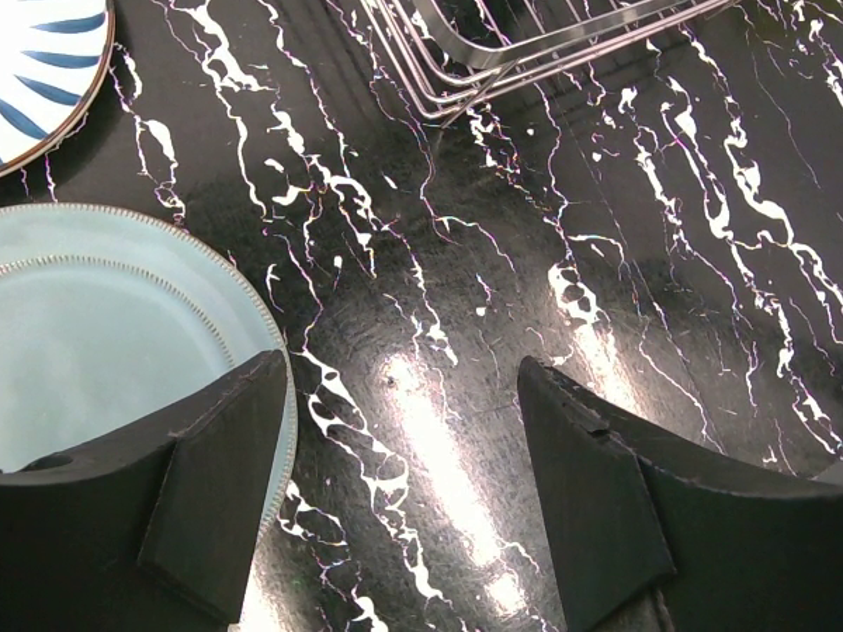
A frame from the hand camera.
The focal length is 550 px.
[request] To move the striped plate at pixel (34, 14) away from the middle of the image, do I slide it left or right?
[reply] Left.
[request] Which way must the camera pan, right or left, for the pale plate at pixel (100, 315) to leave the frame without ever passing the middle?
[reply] Right.
